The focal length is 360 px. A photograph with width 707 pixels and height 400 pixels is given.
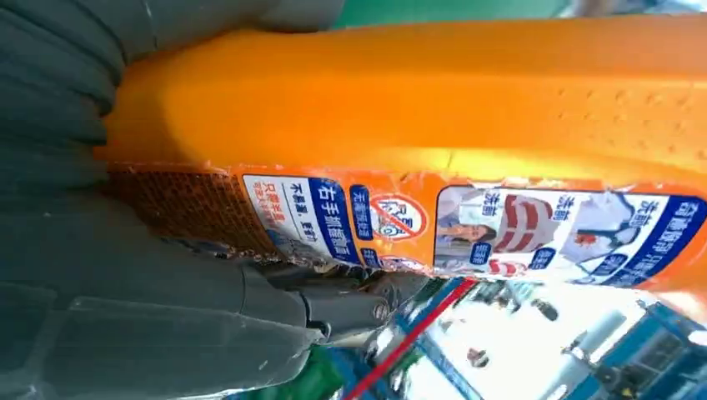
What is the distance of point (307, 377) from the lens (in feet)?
7.25

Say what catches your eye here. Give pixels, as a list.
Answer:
- bottle (433, 117)
